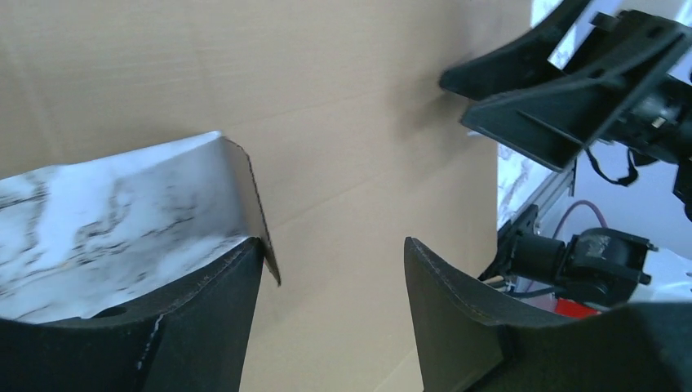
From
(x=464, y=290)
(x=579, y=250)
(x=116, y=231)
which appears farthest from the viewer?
(x=579, y=250)

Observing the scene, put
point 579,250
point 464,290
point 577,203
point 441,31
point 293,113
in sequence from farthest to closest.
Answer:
point 577,203 > point 579,250 > point 441,31 > point 293,113 > point 464,290

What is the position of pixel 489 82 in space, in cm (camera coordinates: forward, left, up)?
(29.9, -11.9, 9.9)

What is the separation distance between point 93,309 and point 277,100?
0.415 feet

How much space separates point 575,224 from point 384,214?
0.64 metres

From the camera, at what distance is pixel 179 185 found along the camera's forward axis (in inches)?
6.29

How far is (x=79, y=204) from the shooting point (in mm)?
134

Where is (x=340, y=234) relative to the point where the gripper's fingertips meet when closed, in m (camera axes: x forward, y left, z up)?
(0.095, -0.001, -0.005)

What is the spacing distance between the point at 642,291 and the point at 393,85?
35.6 cm

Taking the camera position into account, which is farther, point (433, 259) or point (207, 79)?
point (207, 79)

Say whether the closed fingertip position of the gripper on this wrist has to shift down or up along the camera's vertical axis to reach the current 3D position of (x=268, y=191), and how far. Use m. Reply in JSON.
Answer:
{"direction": "up", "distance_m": 0.024}

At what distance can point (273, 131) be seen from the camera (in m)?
0.19

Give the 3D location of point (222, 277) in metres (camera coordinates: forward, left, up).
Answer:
(0.101, 0.036, -0.022)

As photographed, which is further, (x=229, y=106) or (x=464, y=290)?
(x=229, y=106)

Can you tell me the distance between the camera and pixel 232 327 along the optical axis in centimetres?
10.8

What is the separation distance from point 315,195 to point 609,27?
245 millimetres

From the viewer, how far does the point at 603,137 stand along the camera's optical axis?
27.1cm

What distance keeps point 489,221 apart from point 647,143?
190mm

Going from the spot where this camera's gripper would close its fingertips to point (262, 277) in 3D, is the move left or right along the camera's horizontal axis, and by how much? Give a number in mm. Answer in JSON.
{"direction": "left", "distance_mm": 43}

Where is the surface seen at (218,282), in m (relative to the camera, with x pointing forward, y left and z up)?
(0.097, 0.036, -0.023)

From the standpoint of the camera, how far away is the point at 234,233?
184 mm

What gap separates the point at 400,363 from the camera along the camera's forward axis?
13.21 inches

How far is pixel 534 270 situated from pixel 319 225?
1.188 ft

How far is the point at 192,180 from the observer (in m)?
0.16

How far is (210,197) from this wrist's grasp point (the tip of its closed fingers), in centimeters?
6.7

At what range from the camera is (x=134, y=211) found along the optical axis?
0.15m

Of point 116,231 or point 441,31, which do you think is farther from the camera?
point 441,31
